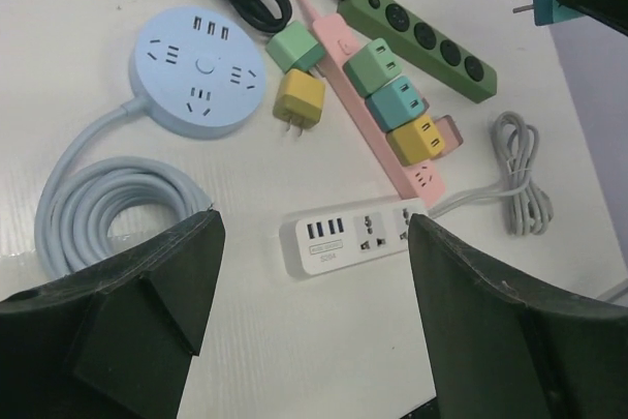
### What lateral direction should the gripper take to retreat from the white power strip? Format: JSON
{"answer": "left"}

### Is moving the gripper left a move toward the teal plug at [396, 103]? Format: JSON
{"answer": false}

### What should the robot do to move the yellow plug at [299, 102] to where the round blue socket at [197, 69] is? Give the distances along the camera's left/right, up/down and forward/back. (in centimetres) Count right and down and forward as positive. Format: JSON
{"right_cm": -7.9, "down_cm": -1.9, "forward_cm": -4.7}

